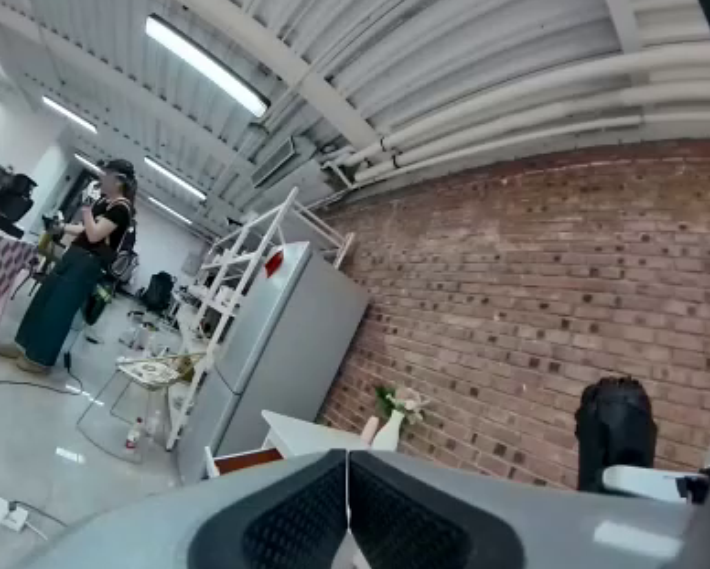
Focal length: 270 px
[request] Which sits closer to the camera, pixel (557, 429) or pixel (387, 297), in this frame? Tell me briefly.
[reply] Pixel (557, 429) sits closer.
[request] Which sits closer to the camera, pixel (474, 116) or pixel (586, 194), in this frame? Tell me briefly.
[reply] Pixel (586, 194) sits closer.
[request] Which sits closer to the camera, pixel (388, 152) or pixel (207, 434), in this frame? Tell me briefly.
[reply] Pixel (207, 434) sits closer.
